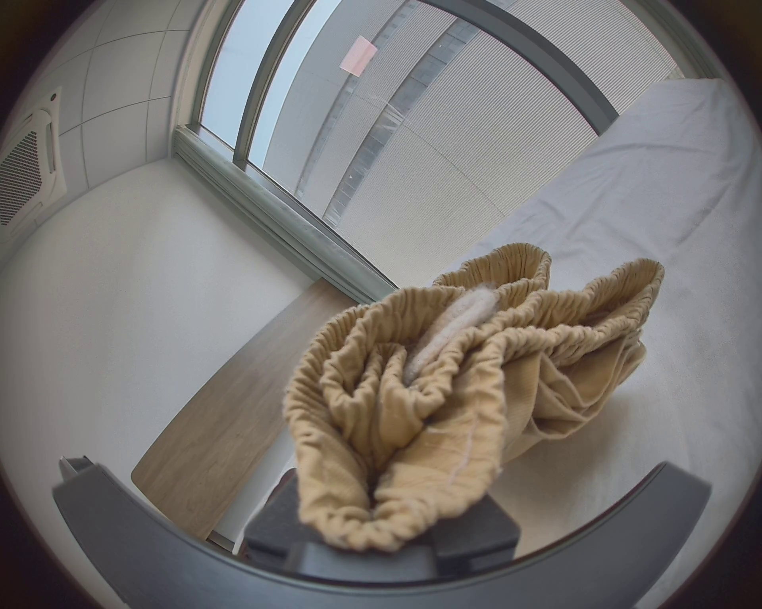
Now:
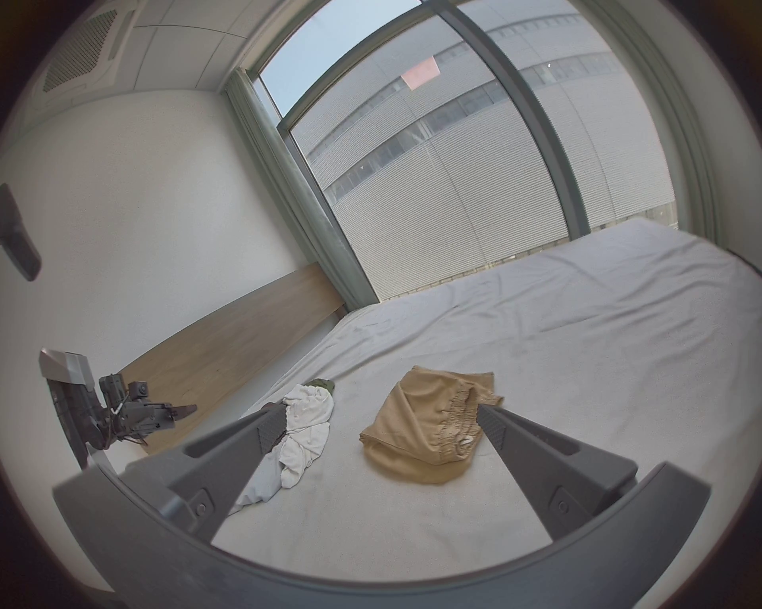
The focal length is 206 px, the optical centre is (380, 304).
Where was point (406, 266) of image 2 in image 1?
[421, 243]
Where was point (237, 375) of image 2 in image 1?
[262, 434]
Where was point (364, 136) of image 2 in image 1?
[316, 123]
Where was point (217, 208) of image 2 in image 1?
[198, 261]
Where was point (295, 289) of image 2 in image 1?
[304, 315]
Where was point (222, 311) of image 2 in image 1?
[227, 367]
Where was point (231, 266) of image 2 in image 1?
[228, 315]
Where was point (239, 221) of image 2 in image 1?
[225, 265]
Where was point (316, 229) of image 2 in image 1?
[305, 242]
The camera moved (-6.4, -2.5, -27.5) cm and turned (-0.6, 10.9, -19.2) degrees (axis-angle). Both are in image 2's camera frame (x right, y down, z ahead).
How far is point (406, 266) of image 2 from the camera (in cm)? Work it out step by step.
Same point in image 1: (421, 243)
Lens distortion: small
Corrected for the turn = (421, 243) rotated by (0.6, -10.9, 19.2) degrees = (400, 252)
Shift in y = 252 − 266 = -14 px
Pixels from centre = 252 − 304 = -52 px
Depth = (focal length × move down − pixels from centre × move ahead) ÷ shift = (206 × (-2.5) − (-52) × (-27.5)) ÷ (-14) = (-515 − 1430) ÷ (-14) = -1945 ÷ (-14) = 138.9 cm
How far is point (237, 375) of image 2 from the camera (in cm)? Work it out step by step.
Same point in image 1: (262, 434)
Lens distortion: too large to triangulate
Estimated depth ≈ 86.8 cm
